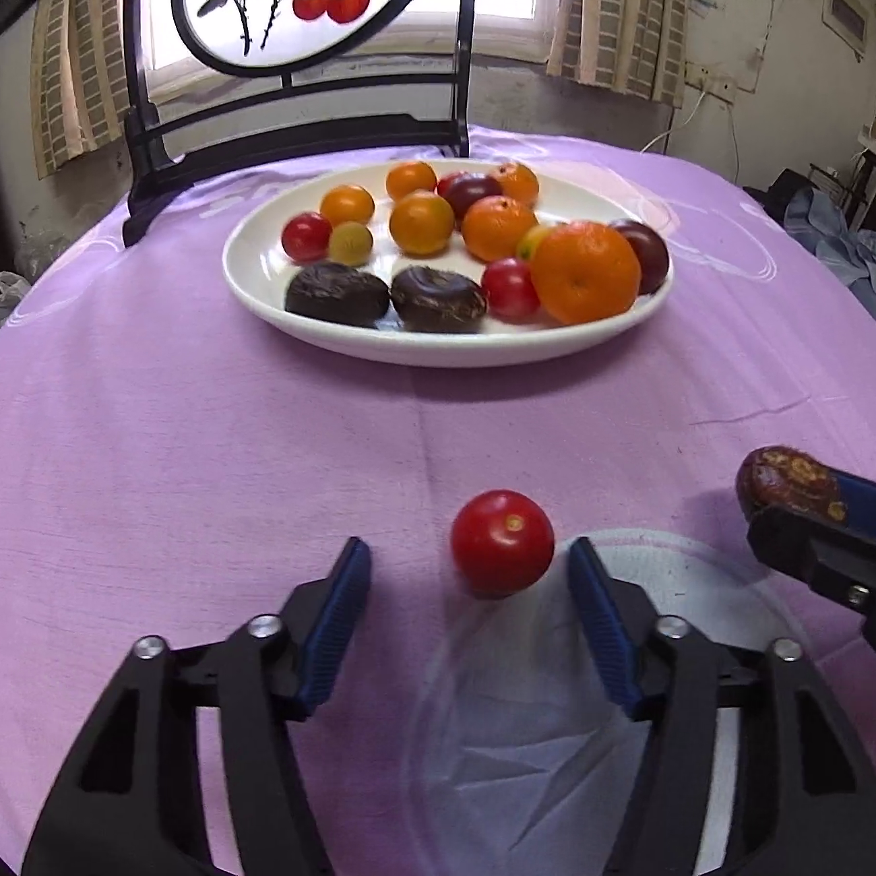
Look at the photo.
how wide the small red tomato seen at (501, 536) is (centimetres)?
Approx. 2.8cm.
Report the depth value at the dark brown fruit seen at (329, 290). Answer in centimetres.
Approx. 15.0cm.
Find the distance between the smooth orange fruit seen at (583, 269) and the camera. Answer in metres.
Approx. 0.144m.
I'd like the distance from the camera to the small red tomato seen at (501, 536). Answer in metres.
Approx. 0.106m.
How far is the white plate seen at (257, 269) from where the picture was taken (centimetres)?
Approx. 19.2cm.
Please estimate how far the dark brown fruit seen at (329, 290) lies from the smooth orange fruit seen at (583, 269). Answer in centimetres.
Approx. 9.9cm.
